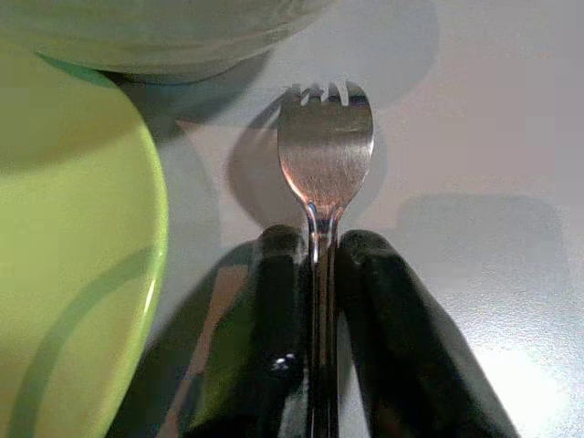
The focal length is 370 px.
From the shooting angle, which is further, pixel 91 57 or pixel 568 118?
pixel 568 118

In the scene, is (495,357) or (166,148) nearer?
(495,357)

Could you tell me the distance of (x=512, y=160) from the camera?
0.126 metres

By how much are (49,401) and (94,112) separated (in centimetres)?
7.3

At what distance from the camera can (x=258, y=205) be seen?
0.118 metres

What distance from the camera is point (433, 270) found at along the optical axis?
0.369ft

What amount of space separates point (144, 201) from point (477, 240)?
0.321 ft

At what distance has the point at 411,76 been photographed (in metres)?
0.138

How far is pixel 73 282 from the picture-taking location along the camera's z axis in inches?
3.62

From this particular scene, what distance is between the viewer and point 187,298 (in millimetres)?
107

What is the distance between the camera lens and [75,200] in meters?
0.100

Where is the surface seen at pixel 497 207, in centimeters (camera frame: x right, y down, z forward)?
(6.6, -0.2, 12.0)

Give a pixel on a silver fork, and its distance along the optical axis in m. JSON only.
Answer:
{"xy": [325, 154], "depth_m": 0.107}

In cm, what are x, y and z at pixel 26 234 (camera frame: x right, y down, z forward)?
(-7.2, 0.5, 10.0)

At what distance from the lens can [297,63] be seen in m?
0.137

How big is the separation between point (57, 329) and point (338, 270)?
6.8 cm

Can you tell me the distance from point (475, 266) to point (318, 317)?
56mm

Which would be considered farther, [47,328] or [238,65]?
[238,65]
